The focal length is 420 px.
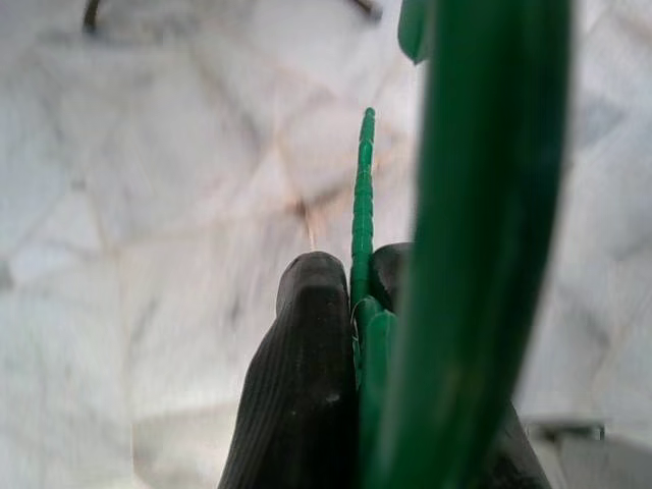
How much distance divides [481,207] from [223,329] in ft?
2.24

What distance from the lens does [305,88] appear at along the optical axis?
0.82 meters

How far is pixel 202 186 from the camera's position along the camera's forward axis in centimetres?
80.5

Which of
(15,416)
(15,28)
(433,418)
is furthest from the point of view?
(15,28)

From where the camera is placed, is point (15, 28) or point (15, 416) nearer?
point (15, 416)

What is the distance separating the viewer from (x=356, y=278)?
0.11 meters

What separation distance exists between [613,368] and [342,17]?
2.629 feet

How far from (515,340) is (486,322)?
0.53 inches

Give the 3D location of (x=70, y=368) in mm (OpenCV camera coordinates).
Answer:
(-486, 228, 767)

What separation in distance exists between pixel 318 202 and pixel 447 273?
673 millimetres

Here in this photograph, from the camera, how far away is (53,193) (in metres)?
0.85

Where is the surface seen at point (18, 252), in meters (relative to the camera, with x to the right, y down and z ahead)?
(-0.635, 0.013, 0.835)

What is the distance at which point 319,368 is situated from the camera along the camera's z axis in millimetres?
63

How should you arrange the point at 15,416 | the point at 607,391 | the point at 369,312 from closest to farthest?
the point at 369,312
the point at 607,391
the point at 15,416

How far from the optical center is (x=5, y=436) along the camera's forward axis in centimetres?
75.6

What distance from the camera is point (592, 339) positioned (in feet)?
2.14

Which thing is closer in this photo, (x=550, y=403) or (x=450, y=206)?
(x=450, y=206)

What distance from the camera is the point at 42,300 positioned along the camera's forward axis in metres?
0.81

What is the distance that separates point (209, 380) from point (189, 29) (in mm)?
723

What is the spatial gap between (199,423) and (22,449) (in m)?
0.34

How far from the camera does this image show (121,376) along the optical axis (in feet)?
2.43

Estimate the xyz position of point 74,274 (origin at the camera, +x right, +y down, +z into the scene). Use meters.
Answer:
(-0.505, 0.057, 0.810)
